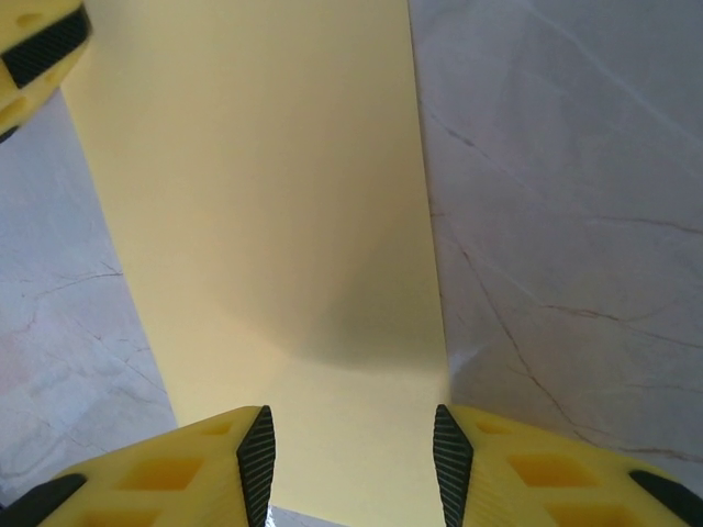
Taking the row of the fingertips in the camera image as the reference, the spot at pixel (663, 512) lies below it.
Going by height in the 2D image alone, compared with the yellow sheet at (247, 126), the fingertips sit lower.
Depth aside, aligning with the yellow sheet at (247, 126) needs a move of 2.3 centimetres left and 5.8 centimetres up.
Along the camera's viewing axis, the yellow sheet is 9.2 centimetres out.
